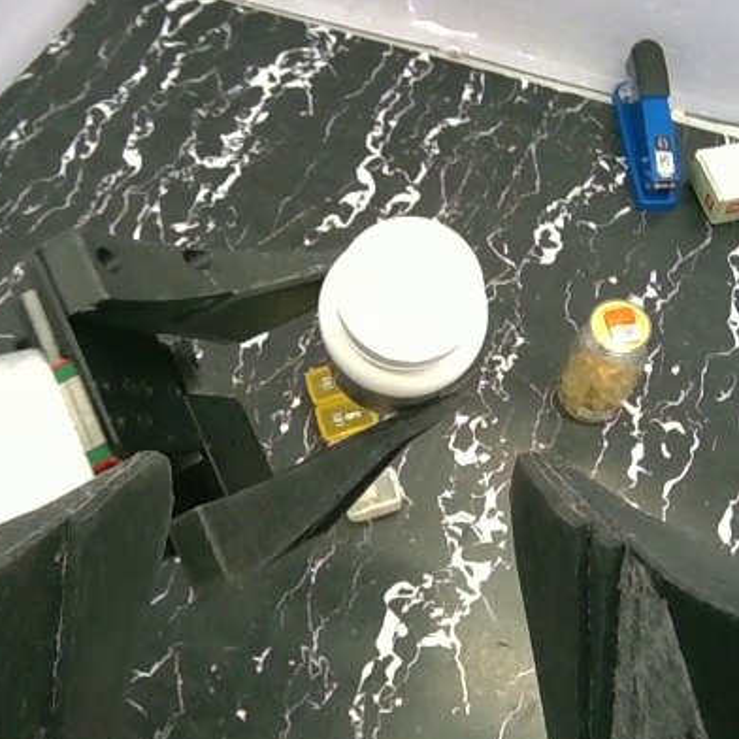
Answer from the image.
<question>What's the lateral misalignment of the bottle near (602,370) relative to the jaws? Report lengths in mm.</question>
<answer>right 157 millimetres</answer>
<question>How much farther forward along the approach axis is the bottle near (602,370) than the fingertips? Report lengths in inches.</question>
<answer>9.0 inches</answer>
